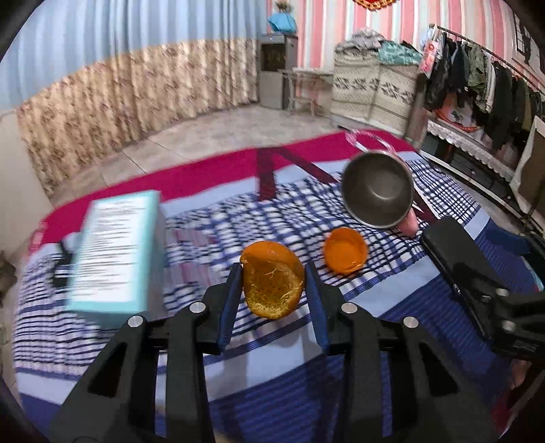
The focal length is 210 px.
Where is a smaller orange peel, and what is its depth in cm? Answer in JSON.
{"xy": [345, 250], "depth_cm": 17.7}
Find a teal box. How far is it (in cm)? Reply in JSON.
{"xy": [116, 256], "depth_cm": 11.4}
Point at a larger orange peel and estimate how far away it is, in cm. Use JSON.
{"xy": [273, 286], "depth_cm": 10.4}
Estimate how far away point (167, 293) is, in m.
0.143
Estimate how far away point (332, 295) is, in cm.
8.3
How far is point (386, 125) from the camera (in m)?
1.573
